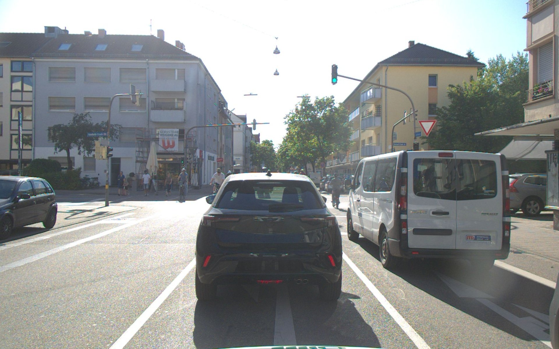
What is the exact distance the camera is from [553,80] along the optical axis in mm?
14282

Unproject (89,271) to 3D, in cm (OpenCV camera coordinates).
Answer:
(-307, 151, 743)

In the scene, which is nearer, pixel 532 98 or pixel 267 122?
pixel 532 98

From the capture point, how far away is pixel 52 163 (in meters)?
41.8

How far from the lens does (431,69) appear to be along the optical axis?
47196mm

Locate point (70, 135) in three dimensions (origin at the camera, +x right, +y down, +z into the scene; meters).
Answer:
(-17.10, -2.76, 37.72)

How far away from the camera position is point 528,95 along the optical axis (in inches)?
607

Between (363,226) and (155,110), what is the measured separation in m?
38.6

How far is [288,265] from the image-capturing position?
5301 mm

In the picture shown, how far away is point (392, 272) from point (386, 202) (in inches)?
46.8

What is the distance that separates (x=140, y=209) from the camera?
2092cm

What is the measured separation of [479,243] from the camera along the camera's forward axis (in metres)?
7.30

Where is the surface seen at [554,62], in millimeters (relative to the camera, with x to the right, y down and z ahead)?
(8084, -3105, 14049)

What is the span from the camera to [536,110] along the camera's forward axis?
15.0 m

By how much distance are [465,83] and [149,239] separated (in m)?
36.5

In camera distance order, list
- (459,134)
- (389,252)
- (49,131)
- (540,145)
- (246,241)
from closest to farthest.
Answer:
(246,241)
(389,252)
(540,145)
(49,131)
(459,134)

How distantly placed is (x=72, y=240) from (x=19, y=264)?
3236mm

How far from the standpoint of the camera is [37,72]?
4642cm

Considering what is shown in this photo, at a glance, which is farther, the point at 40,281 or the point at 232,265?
the point at 40,281

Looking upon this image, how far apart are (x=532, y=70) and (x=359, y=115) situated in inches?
1827

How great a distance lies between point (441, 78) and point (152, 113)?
28.7 metres

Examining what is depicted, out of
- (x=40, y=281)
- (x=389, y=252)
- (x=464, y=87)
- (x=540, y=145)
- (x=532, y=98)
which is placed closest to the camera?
(x=40, y=281)

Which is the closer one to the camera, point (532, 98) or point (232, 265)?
point (232, 265)
